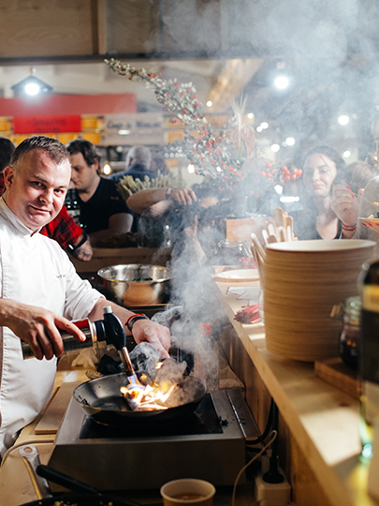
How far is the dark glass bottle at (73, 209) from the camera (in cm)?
395.3
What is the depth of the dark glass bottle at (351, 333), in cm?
87.8
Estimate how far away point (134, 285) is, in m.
2.529
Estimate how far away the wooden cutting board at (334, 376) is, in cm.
91.9
